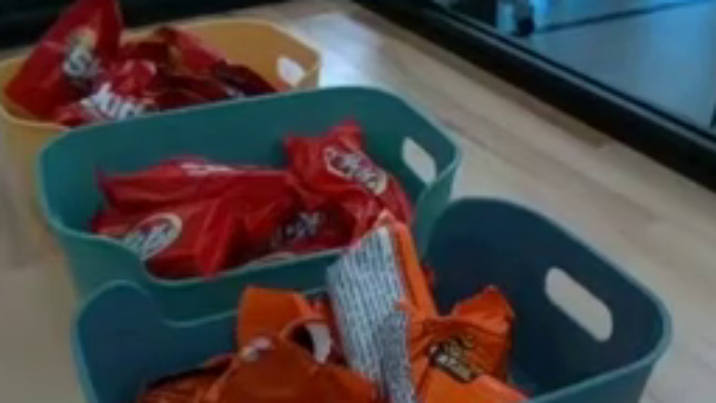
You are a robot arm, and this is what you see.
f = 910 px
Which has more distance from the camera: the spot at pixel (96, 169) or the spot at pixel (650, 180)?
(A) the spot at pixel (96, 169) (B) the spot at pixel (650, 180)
B
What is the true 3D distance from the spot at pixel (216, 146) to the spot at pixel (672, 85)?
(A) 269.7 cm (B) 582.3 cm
A
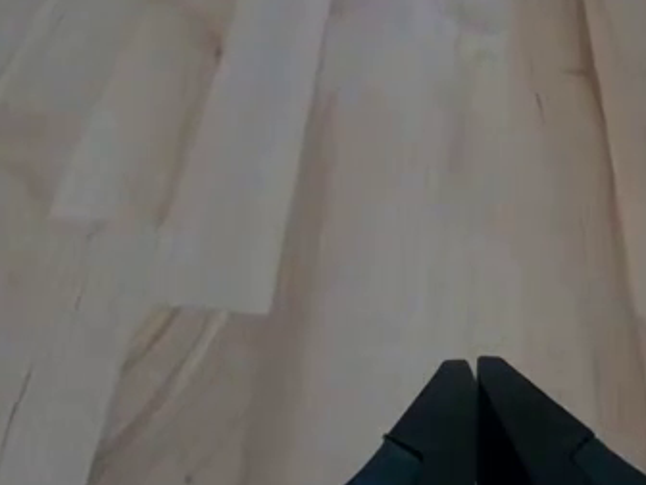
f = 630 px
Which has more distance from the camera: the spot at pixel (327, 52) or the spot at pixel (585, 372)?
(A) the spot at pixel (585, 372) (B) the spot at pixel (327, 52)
B
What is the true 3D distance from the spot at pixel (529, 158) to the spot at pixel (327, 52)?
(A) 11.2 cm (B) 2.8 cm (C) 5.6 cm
A
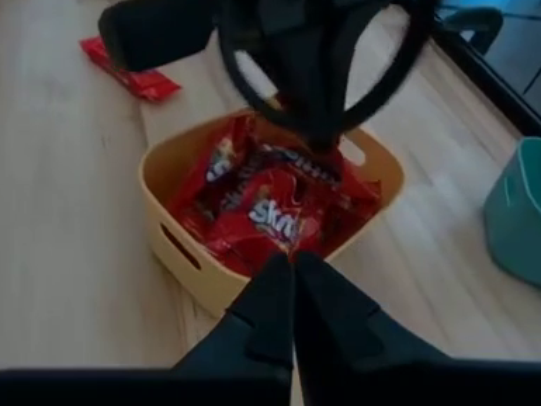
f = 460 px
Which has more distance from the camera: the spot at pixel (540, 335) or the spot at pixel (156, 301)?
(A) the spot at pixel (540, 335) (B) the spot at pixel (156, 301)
A
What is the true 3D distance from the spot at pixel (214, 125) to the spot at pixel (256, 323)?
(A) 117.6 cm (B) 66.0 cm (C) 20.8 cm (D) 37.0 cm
C
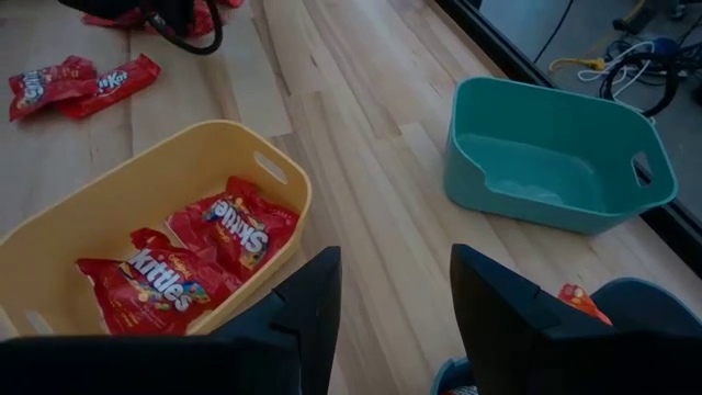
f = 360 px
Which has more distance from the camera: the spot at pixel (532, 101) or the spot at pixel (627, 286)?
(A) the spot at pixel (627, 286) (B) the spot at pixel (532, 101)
B
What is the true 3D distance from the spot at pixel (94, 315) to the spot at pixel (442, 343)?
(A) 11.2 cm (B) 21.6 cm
B
